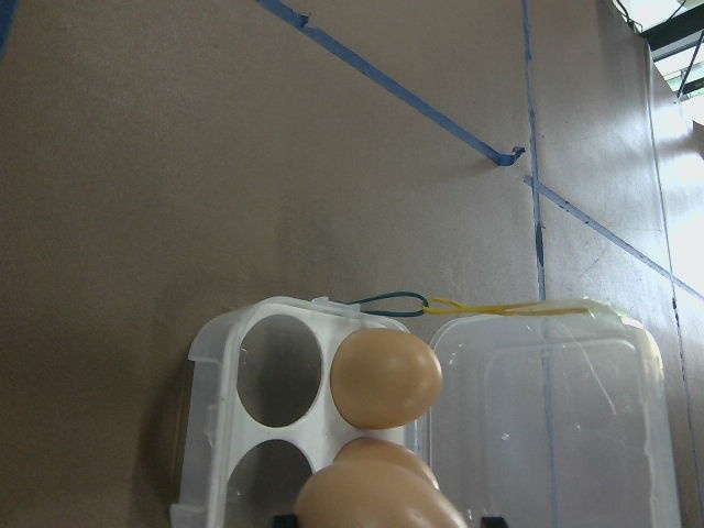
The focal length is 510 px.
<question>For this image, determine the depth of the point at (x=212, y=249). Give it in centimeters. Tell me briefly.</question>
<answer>The camera depth at the point at (x=212, y=249) is 21.9 cm.</answer>
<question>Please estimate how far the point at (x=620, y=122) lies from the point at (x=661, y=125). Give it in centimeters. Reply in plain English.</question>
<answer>Straight-line distance, the point at (x=620, y=122) to the point at (x=661, y=125): 23.2 cm.</answer>
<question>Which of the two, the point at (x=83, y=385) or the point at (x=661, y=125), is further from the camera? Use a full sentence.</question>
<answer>Of the point at (x=83, y=385) and the point at (x=661, y=125), the one farther from the camera is the point at (x=661, y=125).</answer>
